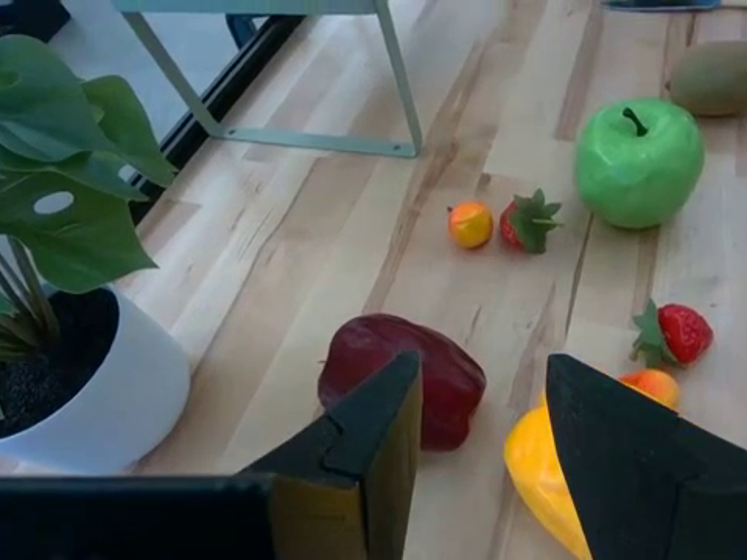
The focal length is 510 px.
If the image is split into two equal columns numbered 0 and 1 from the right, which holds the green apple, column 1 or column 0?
Column 0

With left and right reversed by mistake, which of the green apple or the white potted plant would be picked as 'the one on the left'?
The green apple

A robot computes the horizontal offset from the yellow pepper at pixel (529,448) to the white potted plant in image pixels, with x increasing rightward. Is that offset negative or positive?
Negative

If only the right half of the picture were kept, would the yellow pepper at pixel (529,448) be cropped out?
No

